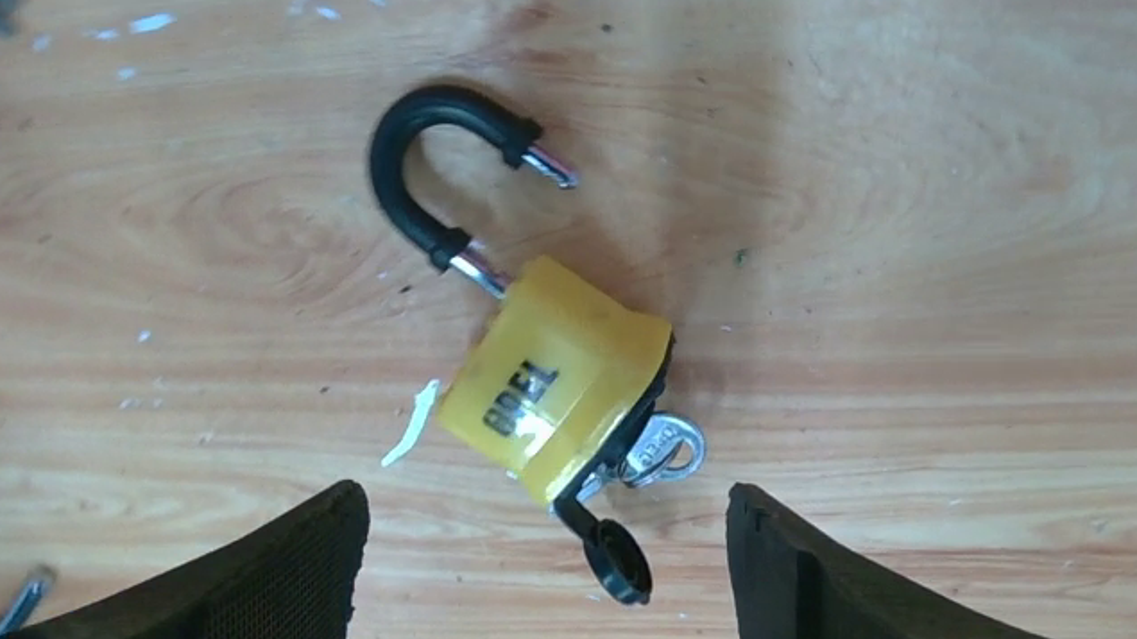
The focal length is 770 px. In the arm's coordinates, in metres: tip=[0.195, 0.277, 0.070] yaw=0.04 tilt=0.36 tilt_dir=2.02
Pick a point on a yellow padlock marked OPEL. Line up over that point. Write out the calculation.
Yellow padlock marked OPEL: pixel (555, 391)
Going straight down, the gripper lands at: (563, 454)
Error right in the picture ~ -0.002 m
Error up in the picture ~ 0.014 m
Picture right, in the arm's axes = (cos(yaw), sin(yaw)) = (cos(0.04), sin(0.04)) = (0.999, 0.040)
Picture up, in the arm's axes = (-sin(yaw), cos(yaw)) = (-0.040, 0.999)
Move = error right * picture right + error up * picture up = -0.002 * (0.999, 0.040) + 0.014 * (-0.040, 0.999) = (-0.003, 0.014) m
Target = tip + move = (0.195, 0.277) + (-0.003, 0.014) = (0.192, 0.291) m
Distance to move = sqrt((-0.003)**2 + 0.014**2) = 0.014 m
Lined up already (within 0.02 m)? 0.014 < 0.02, so yes
